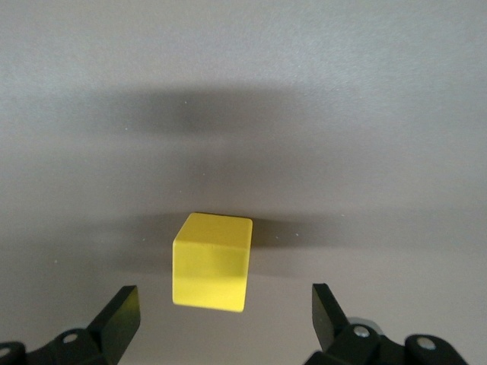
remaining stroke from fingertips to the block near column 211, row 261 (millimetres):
33
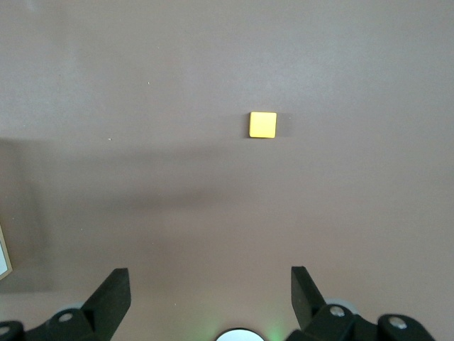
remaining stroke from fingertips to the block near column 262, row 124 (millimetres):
407
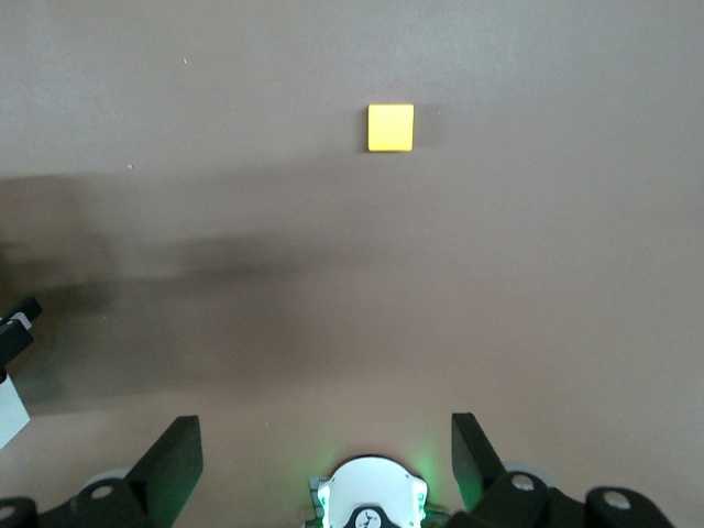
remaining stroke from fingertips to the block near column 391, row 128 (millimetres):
344
